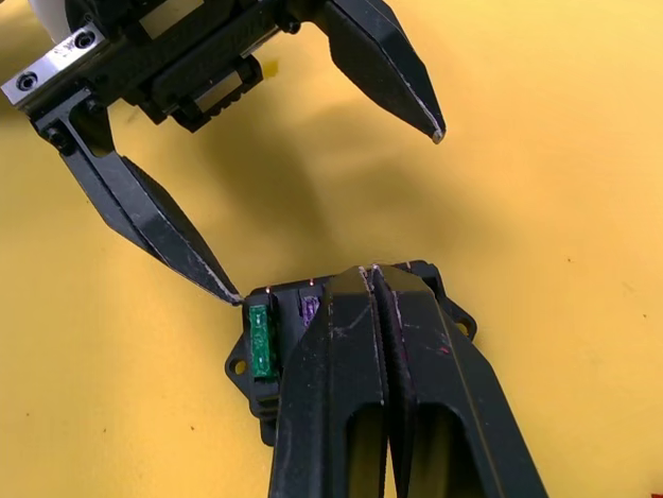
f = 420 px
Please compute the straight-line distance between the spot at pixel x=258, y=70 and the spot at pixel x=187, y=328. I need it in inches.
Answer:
about 3.7 inches
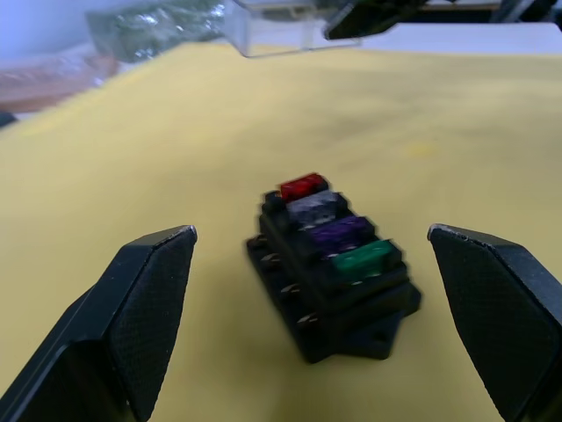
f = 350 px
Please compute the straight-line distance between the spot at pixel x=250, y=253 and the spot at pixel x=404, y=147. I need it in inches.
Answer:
about 5.4 inches
